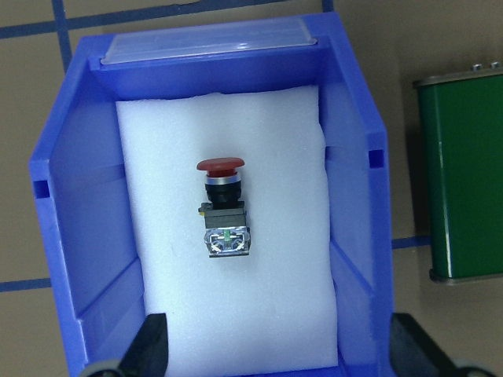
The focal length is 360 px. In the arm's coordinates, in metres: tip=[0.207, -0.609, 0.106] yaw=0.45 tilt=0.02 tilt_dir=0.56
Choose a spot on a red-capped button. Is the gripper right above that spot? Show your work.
Red-capped button: pixel (225, 205)
Spot straight below the gripper: (266, 240)
Offset right in the image: about -0.033 m
Offset up in the image: about 0.033 m
Image right, in the arm's axes = (cos(yaw), sin(yaw)) = (cos(0.45), sin(0.45)) = (0.900, 0.435)
Image up, in the arm's axes = (-sin(yaw), cos(yaw)) = (-0.435, 0.900)
Move = offset right * image right + offset up * image up = -0.033 * (0.900, 0.435) + 0.033 * (-0.435, 0.900) = (-0.044, 0.015) m
Target = tip + move = (0.207, -0.609) + (-0.044, 0.015) = (0.163, -0.594) m
Distance to move = sqrt((-0.044)^2 + 0.015^2) = 0.046 m
Lined up (within 0.02 m)? 0.046 >= 0.02, so no
